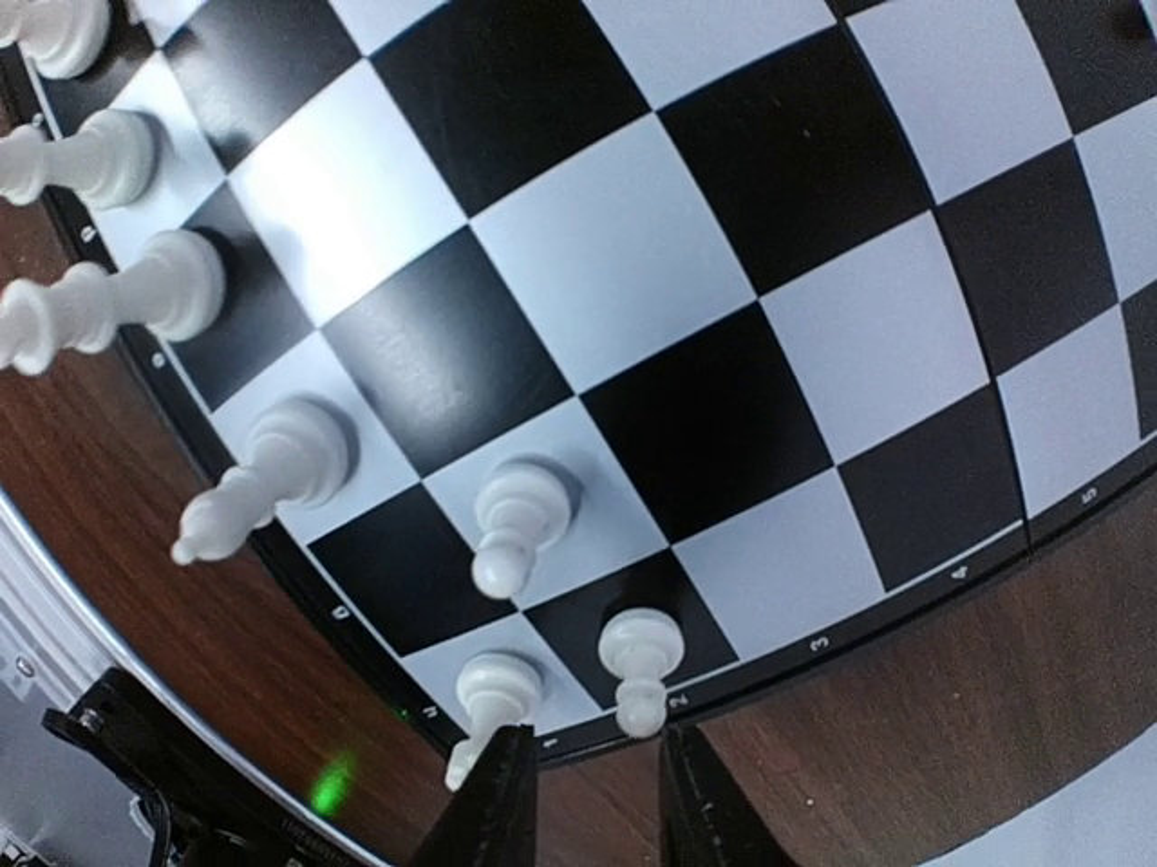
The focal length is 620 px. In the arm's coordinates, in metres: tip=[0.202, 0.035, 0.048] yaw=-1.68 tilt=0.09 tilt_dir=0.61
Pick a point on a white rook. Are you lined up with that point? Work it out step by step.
White rook: pixel (105, 161)
Spot straight below the gripper: (604, 662)
Gap right in the picture ≈ -0.083 m
Gap up in the picture ≈ 0.102 m
Picture right, in the arm's axes = (cos(yaw), sin(yaw)) = (cos(-1.68), sin(-1.68)) = (-0.109, -0.994)
Picture up, in the arm's axes = (-sin(yaw), cos(yaw)) = (0.994, -0.109)
Move = gap right × picture right + gap up × picture up = -0.083 × (-0.109, -0.994) + 0.102 × (0.994, -0.109) = (0.110, 0.071) m
New position = tip + move = (0.202, 0.035) + (0.110, 0.071) = (0.312, 0.106) m
Length of the move = √(0.110² + 0.071²) = 0.131 m
Lined up (within 0.02 m)? 0.131 ≥ 0.02, so no
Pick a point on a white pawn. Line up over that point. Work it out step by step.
White pawn: pixel (640, 642)
Spot straight below the gripper: (604, 662)
Gap right in the picture ≈ 0.007 m
Gap up in the picture ≈ 0.011 m
Picture right, in the arm's axes = (cos(yaw), sin(yaw)) = (cos(-1.68), sin(-1.68)) = (-0.109, -0.994)
Picture up, in the arm's axes = (-sin(yaw), cos(yaw)) = (0.994, -0.109)
Move = gap right × picture right + gap up × picture up = 0.007 × (-0.109, -0.994) + 0.011 × (0.994, -0.109) = (0.010, -0.008) m
New position = tip + move = (0.202, 0.035) + (0.010, -0.008) = (0.212, 0.027) m
Length of the move = √(0.010² + (-0.008)²) = 0.013 m
Already lined up (within 0.02 m)? 0.013 < 0.02, so yes
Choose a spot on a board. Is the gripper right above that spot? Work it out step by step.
Board: pixel (792, 271)
Spot straight below the gripper: (604, 662)
Gap right in the picture ≈ 0.029 m
Gap up in the picture ≈ 0.075 m
Picture right, in the arm's axes = (cos(yaw), sin(yaw)) = (cos(-1.68), sin(-1.68)) = (-0.109, -0.994)
Picture up, in the arm's axes = (-sin(yaw), cos(yaw)) = (0.994, -0.109)
Move = gap right × picture right + gap up × picture up = 0.029 × (-0.109, -0.994) + 0.075 × (0.994, -0.109) = (0.071, -0.037) m
New position = tip + move = (0.202, 0.035) + (0.071, -0.037) = (0.273, -0.002) m
Length of the move = √(0.071² + (-0.037)²) = 0.080 m
Lined up (within 0.02 m)? 0.080 ≥ 0.02, so no
